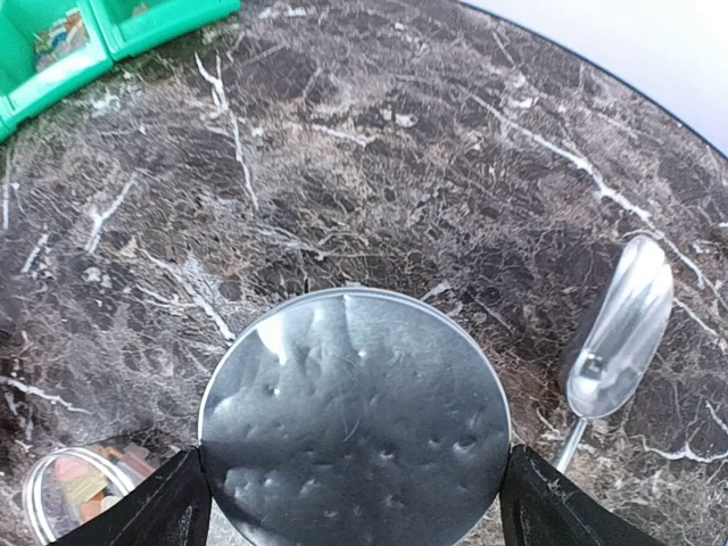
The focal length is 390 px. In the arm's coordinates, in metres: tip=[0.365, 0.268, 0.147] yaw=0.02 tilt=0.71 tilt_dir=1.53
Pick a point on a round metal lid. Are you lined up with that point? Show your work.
Round metal lid: at (353, 415)
Going straight down, the gripper lands at: (354, 471)
Offset right in the image ≈ -0.001 m
Offset up in the image ≈ 0.016 m
Image right, in the arm's axes = (cos(yaw), sin(yaw)) = (cos(0.02), sin(0.02)) = (1.000, 0.020)
Image up, in the arm's axes = (-sin(yaw), cos(yaw)) = (-0.020, 1.000)
Move = offset right × image right + offset up × image up = -0.001 × (1.000, 0.020) + 0.016 × (-0.020, 1.000) = (-0.001, 0.016) m
Goal = tip + move = (0.365, 0.268) + (-0.001, 0.016) = (0.364, 0.284) m
Distance to move = √((-0.001)² + 0.016²) = 0.016 m
Lined up (within 0.02 m)? 0.016 < 0.02, so yes
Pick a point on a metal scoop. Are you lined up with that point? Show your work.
Metal scoop: at (620, 330)
Going straight down, the gripper lands at: (354, 471)
Offset right in the image ≈ 0.160 m
Offset up in the image ≈ 0.042 m
Image right, in the arm's axes = (cos(yaw), sin(yaw)) = (cos(0.02), sin(0.02)) = (1.000, 0.020)
Image up, in the arm's axes = (-sin(yaw), cos(yaw)) = (-0.020, 1.000)
Move = offset right × image right + offset up × image up = 0.160 × (1.000, 0.020) + 0.042 × (-0.020, 1.000) = (0.159, 0.045) m
Goal = tip + move = (0.365, 0.268) + (0.159, 0.045) = (0.524, 0.313) m
Distance to move = √(0.159² + 0.045²) = 0.165 m
Lined up (within 0.02 m)? 0.165 ≥ 0.02, so no
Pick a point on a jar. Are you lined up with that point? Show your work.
Jar: at (85, 489)
Going straight down, the gripper lands at: (354, 471)
Offset right in the image ≈ -0.151 m
Offset up in the image ≈ -0.051 m
Image right, in the arm's axes = (cos(yaw), sin(yaw)) = (cos(0.02), sin(0.02)) = (1.000, 0.020)
Image up, in the arm's axes = (-sin(yaw), cos(yaw)) = (-0.020, 1.000)
Move = offset right × image right + offset up × image up = -0.151 × (1.000, 0.020) + (-0.051) × (-0.020, 1.000) = (-0.150, -0.054) m
Goal = tip + move = (0.365, 0.268) + (-0.150, -0.054) = (0.215, 0.214) m
Distance to move = √((-0.150)² + (-0.054)²) = 0.159 m
Lined up (within 0.02 m)? 0.159 ≥ 0.02, so no
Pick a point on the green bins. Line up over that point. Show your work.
Green bins: at (106, 29)
Going straight down, the gripper lands at: (354, 471)
Offset right in the image ≈ -0.202 m
Offset up in the image ≈ 0.285 m
Image right, in the arm's axes = (cos(yaw), sin(yaw)) = (cos(0.02), sin(0.02)) = (1.000, 0.020)
Image up, in the arm's axes = (-sin(yaw), cos(yaw)) = (-0.020, 1.000)
Move = offset right × image right + offset up × image up = -0.202 × (1.000, 0.020) + 0.285 × (-0.020, 1.000) = (-0.208, 0.281) m
Goal = tip + move = (0.365, 0.268) + (-0.208, 0.281) = (0.157, 0.549) m
Distance to move = √((-0.208)² + 0.281²) = 0.350 m
Lined up to begin with (within 0.02 m)? 0.350 ≥ 0.02, so no
